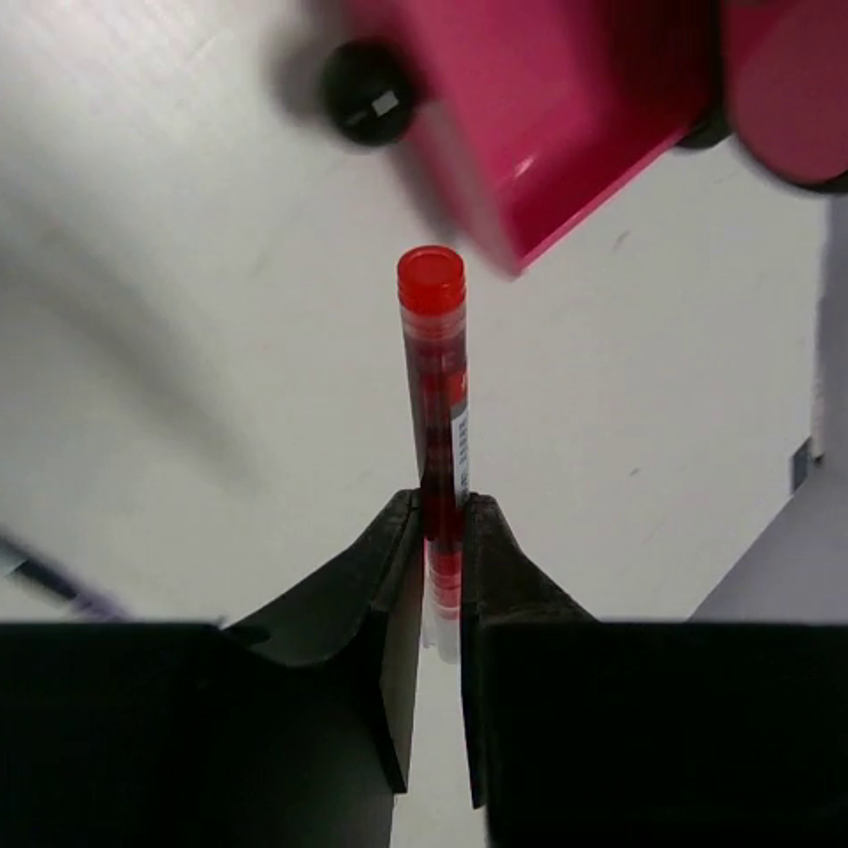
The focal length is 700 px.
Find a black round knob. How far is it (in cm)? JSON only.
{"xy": [368, 89], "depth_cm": 19.5}
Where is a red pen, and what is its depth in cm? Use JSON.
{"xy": [431, 272], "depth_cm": 10.1}
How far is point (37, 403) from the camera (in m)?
0.214
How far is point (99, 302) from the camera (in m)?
0.210
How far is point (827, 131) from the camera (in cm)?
22.2
